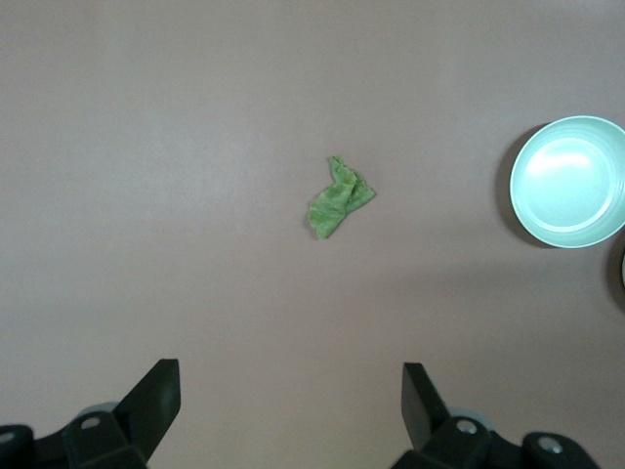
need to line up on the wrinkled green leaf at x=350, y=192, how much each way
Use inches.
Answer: Right by 2.5 in; up by 3.8 in.
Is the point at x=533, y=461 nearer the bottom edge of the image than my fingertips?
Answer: Yes.
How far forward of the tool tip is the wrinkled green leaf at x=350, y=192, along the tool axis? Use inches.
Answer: 17.0 in.
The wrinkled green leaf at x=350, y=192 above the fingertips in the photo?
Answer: Yes.
